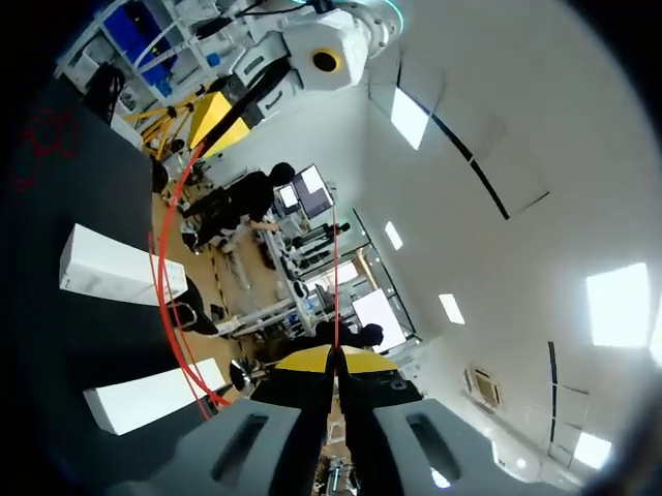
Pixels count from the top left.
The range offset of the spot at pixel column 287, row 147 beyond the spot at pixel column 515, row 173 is 181 cm.
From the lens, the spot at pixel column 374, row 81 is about 217 cm away.
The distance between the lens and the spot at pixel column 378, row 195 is 459 cm.
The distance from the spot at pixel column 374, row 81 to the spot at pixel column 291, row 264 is 253 cm.
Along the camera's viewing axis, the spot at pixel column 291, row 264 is 203 cm out.
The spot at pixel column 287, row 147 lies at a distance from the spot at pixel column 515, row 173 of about 292 cm.
